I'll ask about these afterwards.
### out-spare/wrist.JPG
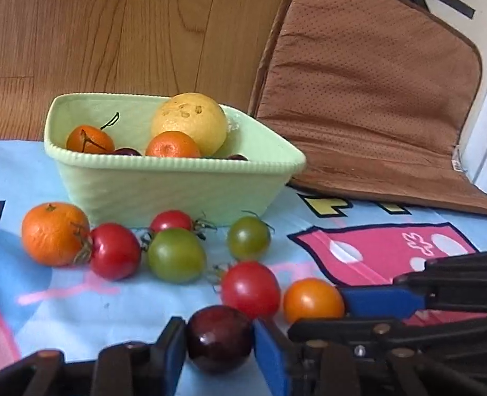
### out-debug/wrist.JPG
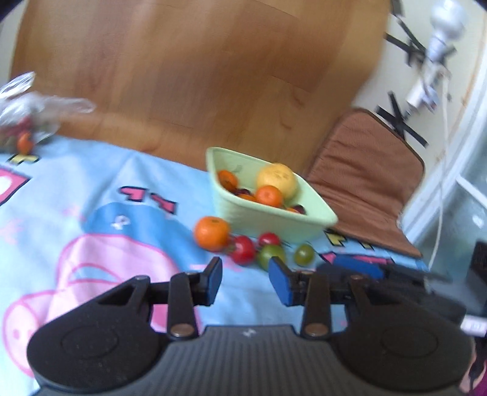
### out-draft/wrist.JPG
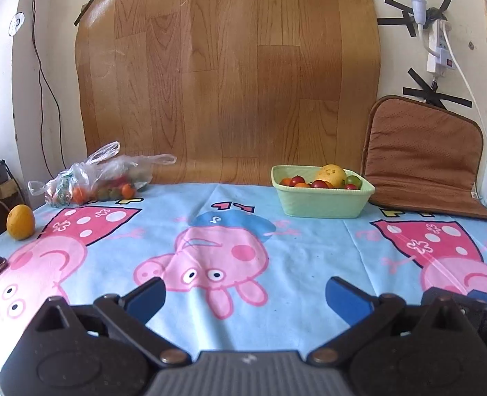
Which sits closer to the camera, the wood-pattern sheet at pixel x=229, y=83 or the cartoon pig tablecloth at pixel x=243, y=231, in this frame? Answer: cartoon pig tablecloth
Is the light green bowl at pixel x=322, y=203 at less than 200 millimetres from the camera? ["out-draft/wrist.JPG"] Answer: no
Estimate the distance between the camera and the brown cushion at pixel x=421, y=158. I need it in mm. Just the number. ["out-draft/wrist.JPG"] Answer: 510
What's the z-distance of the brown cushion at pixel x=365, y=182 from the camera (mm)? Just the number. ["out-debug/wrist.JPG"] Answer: 492
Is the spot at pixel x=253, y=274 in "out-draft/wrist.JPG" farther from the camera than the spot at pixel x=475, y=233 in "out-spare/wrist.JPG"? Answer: no
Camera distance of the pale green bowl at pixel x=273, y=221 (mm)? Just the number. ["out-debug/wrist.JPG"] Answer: 251
